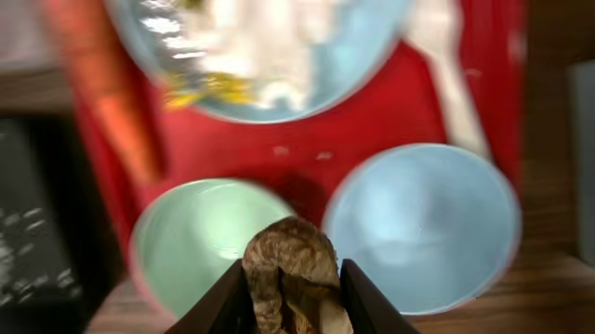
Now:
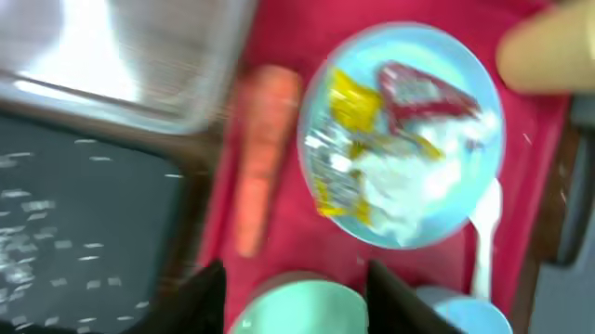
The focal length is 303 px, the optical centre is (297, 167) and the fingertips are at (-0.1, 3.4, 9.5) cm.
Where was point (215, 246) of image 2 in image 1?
[121, 189]
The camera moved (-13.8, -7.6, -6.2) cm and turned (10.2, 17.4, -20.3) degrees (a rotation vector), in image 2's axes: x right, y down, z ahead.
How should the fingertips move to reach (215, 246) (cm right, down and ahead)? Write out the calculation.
In image 1: (121, 189)
Lens distortion: small
Without the rotation = (121, 189) rotated by (-10.2, -17.4, 20.3) degrees = (-42, 156)
Shift in x = -42 - 215 = -257 px
Pixels from centre = -42 - 297 = -339 px
Depth = (focal length * move right - pixels from centre * move ahead) / shift = (303 * (-13.8) - (-339) * (-6.2)) / (-257) = (-4181.4 - 2101.8) / (-257) = -6283.2 / (-257) = 24.4 cm
Right of the camera = (x - centre x) * depth / focal length = (215 - 297) * 24.4 / 303 = -6.6 cm
Down from the camera = (y - centre y) * depth / focal length = (246 - 167) * 24.4 / 303 = 6.4 cm
From the fingertips = (right, down, depth) - fingertips = (-6.6, 6.4, 24.4) - (-0.1, 3.4, 9.5) = (-6.5, 3.0, 14.9) cm
Between the fingers? no
